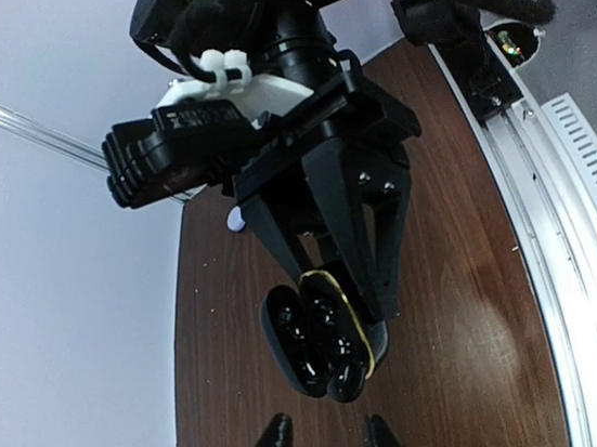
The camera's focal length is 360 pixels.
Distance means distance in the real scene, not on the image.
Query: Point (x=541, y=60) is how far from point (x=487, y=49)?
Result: 73 millimeters.
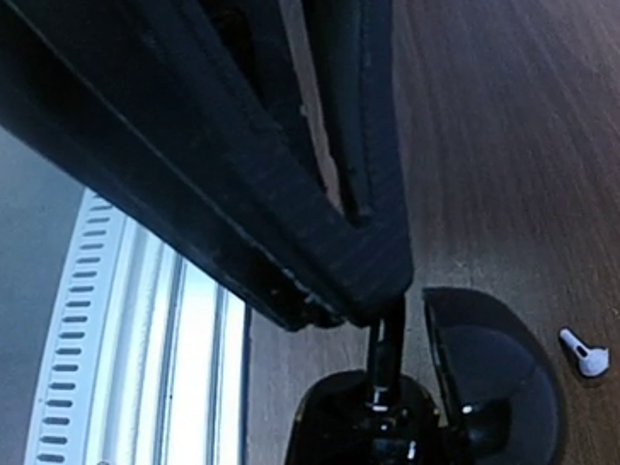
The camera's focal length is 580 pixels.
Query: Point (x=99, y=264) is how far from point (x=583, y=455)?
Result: 309 millimeters.
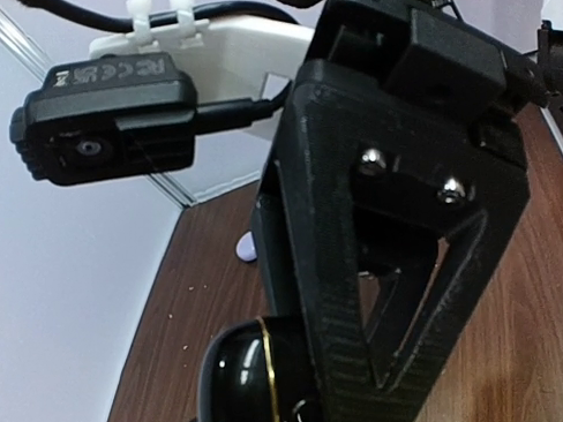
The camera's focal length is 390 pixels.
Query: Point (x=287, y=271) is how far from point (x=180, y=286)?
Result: 579 millimeters.
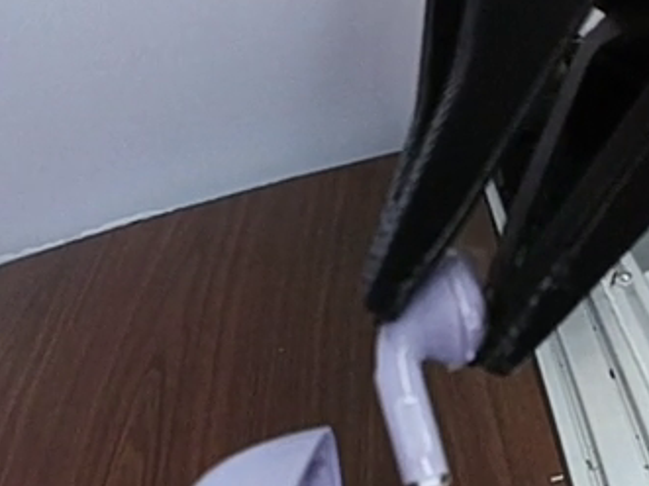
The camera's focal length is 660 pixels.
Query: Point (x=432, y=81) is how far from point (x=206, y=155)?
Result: 668 millimeters.
